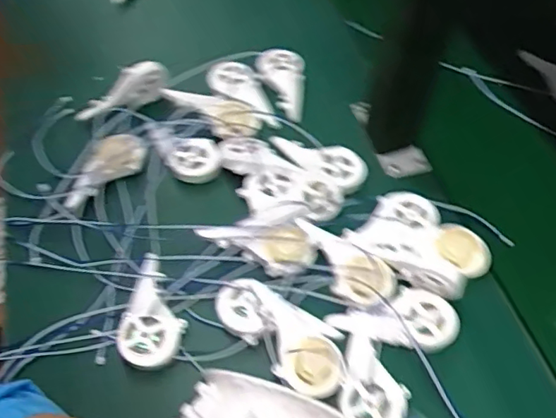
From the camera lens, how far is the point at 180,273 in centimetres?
44.6

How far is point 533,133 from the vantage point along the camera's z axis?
635 millimetres

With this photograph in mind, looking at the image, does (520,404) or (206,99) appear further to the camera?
(206,99)

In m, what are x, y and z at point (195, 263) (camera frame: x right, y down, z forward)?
(-0.066, 0.044, 0.449)

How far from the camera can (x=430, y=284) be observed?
1.441 feet

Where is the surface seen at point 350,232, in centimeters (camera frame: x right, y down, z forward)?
(6.2, 2.0, 47.9)

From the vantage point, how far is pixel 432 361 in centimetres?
42.2

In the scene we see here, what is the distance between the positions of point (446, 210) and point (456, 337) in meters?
0.125

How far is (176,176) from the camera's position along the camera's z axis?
20.34 inches

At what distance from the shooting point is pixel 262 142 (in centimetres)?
53.5

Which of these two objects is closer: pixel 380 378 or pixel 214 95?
pixel 380 378

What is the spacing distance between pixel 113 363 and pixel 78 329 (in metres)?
0.038

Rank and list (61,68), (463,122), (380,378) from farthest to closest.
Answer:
(61,68) > (463,122) > (380,378)

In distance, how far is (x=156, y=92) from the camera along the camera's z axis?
0.560m

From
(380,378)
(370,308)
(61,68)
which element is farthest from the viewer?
(61,68)

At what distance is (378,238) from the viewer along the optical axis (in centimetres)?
46.9

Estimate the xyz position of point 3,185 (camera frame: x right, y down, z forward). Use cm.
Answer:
(-24.9, -2.1, 50.7)

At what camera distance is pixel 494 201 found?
2.304ft

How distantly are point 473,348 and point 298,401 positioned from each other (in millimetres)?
143

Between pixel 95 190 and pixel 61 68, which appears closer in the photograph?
pixel 95 190

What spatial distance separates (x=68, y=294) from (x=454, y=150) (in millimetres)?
455

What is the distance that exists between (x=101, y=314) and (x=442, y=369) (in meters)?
0.264

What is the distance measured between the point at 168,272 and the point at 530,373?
0.282 metres
